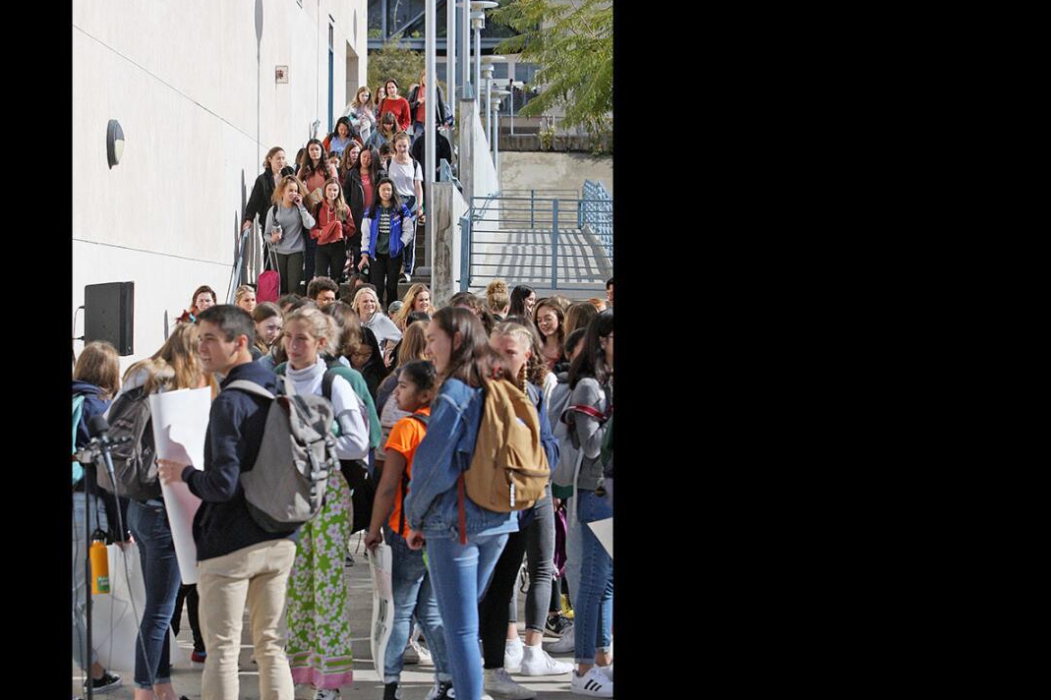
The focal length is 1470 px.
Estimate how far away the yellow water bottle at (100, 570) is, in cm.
580.5
